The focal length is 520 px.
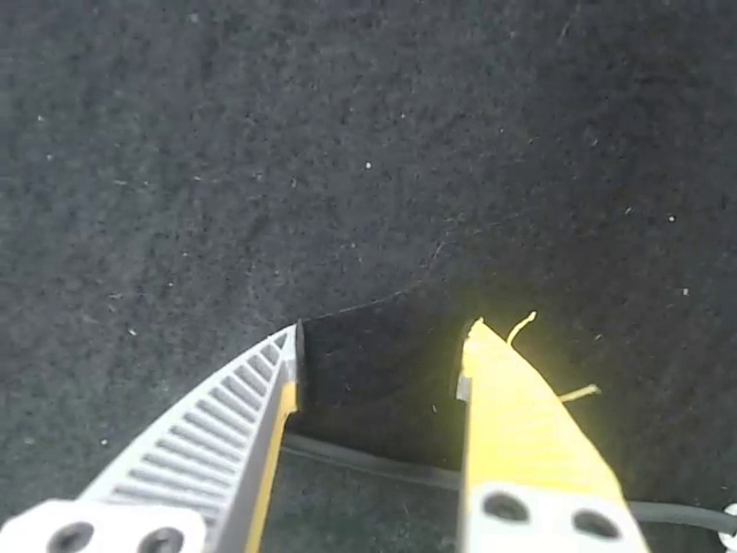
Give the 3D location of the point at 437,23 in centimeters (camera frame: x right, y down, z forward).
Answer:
(1.7, -5.2, 11.2)

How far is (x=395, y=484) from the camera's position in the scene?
0.128m

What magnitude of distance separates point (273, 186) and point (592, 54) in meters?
0.076

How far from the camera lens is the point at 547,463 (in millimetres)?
80

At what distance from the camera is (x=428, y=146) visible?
11.5 centimetres

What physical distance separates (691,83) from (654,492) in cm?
10.0

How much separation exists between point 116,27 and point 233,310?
63 millimetres

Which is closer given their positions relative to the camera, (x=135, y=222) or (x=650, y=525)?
(x=135, y=222)

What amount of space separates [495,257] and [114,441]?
97mm

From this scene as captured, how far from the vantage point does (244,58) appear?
0.110 metres

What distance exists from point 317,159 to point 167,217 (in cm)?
3.5

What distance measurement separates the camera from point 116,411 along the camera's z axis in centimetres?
12.0

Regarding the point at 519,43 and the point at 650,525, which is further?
the point at 650,525

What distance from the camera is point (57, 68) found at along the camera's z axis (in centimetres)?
10.8

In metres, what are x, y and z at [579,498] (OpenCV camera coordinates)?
(0.031, 0.031, 0.072)

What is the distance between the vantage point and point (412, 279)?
119 mm

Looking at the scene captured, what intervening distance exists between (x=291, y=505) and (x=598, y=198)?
10.3 cm

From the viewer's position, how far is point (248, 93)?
0.364 ft

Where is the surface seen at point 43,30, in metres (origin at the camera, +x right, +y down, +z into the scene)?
(-0.064, -0.049, 0.107)

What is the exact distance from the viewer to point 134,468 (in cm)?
8.1
